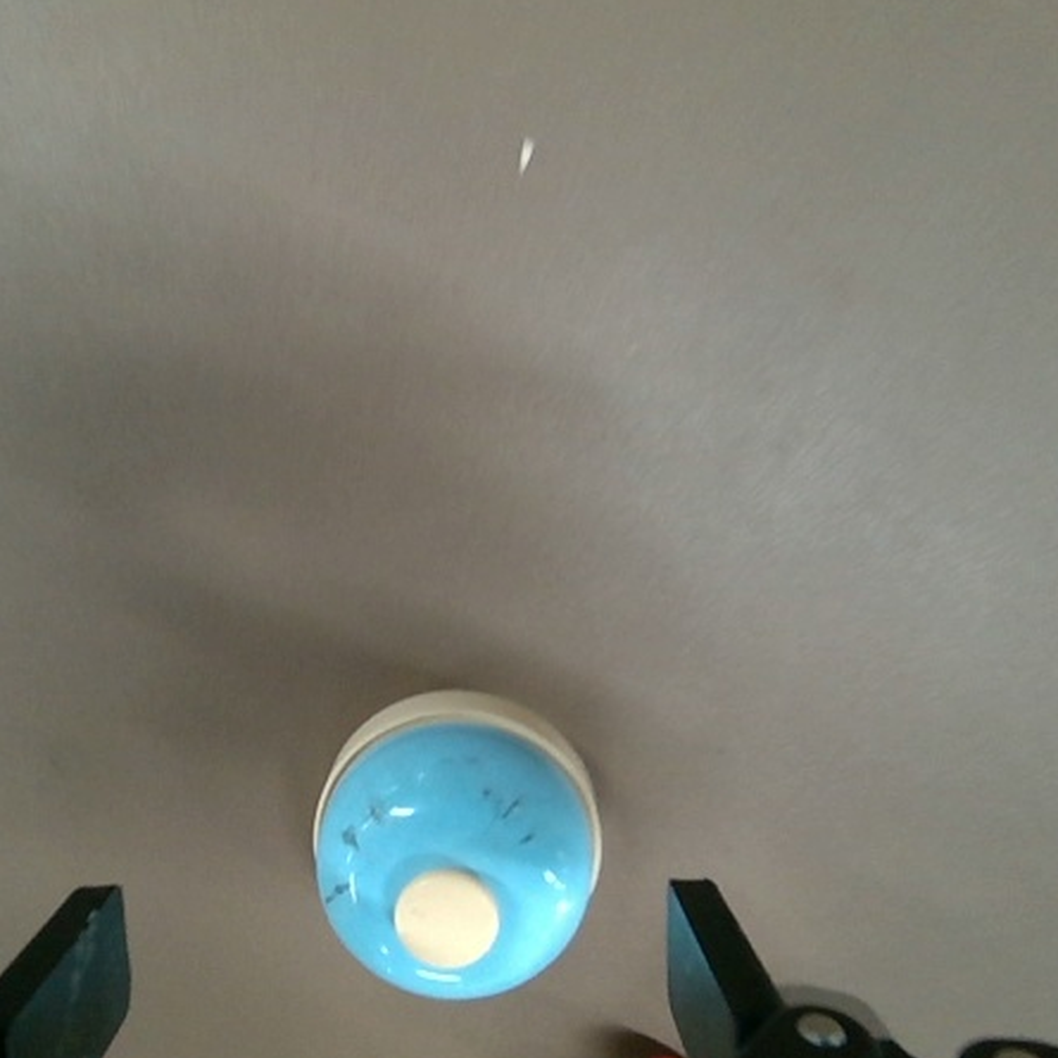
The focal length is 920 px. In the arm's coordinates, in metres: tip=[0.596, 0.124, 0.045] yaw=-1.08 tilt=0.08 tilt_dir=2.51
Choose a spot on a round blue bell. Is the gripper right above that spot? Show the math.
Round blue bell: at (457, 845)
Where the gripper would land: (402, 878)
Gap right in the image ≈ 0.010 m
Gap up in the image ≈ 0.006 m
Image right, in the arm's axes = (cos(yaw), sin(yaw)) = (cos(-1.08), sin(-1.08)) = (0.471, -0.882)
Image up, in the arm's axes = (-sin(yaw), cos(yaw)) = (0.882, 0.471)
Move = gap right × image right + gap up × image up = 0.010 × (0.471, -0.882) + 0.006 × (0.882, 0.471) = (0.010, -0.006) m
Goal = tip + move = (0.596, 0.124) + (0.010, -0.006) = (0.606, 0.118) m
Length of the move = √(0.010² + (-0.006)²) = 0.012 m
Lined up (within 0.02 m)? 0.012 < 0.02, so yes
